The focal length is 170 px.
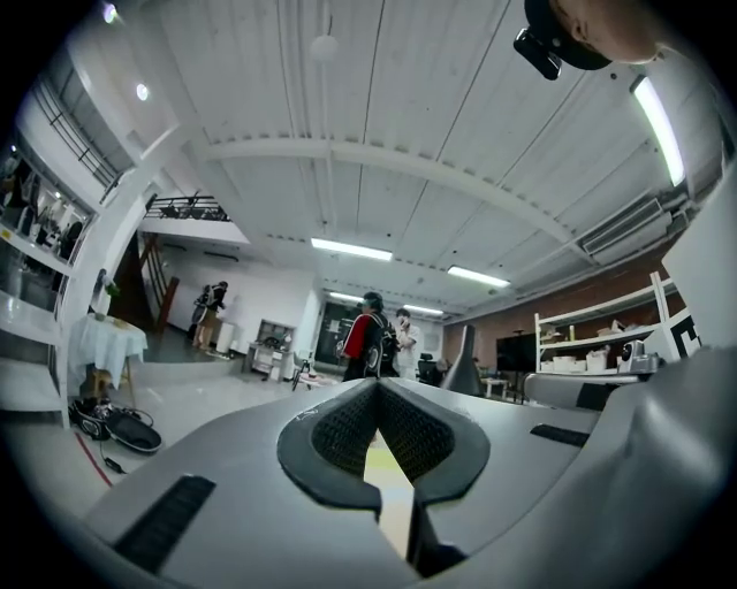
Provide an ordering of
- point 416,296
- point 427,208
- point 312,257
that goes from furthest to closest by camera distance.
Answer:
point 416,296 → point 312,257 → point 427,208

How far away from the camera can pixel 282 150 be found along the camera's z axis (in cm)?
131.1

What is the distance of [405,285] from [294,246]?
9.543 ft

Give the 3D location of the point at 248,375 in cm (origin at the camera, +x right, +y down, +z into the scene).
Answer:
(-275.0, 179.9, 310.7)

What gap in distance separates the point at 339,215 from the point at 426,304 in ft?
12.907

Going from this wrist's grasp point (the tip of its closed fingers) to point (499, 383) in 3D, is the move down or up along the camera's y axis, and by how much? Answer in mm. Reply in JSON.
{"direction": "down", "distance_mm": 1932}

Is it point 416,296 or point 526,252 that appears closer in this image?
point 526,252

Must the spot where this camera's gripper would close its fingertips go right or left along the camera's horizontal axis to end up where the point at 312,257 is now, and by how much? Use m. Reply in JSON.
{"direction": "left", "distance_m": 1.427}

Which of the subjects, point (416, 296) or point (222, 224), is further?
point (416, 296)

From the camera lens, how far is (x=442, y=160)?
1.423 m

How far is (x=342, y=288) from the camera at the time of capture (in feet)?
17.579

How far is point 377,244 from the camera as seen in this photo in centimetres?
303.5

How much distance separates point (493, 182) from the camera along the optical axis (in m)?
1.477

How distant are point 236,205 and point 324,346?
4.334 metres

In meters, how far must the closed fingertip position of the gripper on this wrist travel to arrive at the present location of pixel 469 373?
0.491

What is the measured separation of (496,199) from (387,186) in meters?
1.227

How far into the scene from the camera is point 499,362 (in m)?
3.267

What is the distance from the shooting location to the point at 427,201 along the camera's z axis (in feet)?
6.478

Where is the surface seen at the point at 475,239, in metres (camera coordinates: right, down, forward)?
(1.572, -0.839, 2.437)

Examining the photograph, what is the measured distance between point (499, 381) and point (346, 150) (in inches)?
184.30

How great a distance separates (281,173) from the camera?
1.783 m

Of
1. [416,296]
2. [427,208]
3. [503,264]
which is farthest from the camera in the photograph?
[416,296]

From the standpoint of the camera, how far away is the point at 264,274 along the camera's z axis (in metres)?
4.256

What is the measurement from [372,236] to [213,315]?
12.734ft

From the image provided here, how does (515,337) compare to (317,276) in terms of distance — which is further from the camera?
(317,276)

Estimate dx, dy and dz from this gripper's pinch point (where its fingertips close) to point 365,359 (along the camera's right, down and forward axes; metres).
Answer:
(-0.079, 0.498, 1.286)

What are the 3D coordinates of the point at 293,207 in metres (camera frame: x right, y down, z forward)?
(-1.248, -1.326, 2.382)
